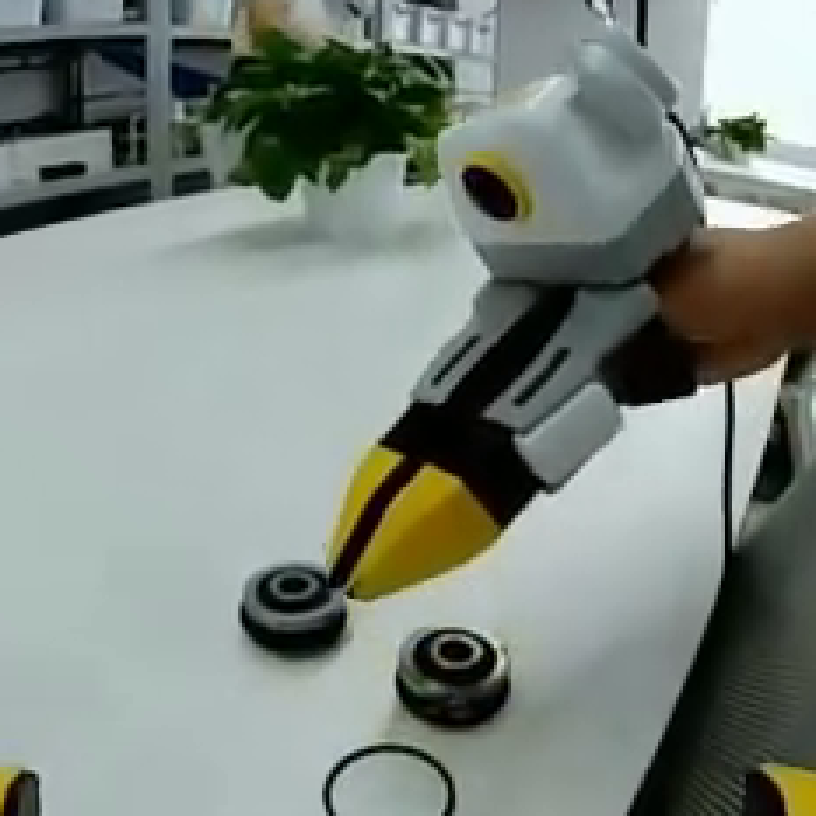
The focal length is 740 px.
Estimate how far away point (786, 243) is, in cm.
25.8
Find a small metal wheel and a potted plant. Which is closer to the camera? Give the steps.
Small metal wheel: pixel (450, 677), depth ≈ 25.9 cm
Potted plant: pixel (341, 124), depth ≈ 89.4 cm
Compare the depths: 25.9 < 89.4
Closer to the camera: small metal wheel
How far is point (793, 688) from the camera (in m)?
0.24
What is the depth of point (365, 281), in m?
0.81
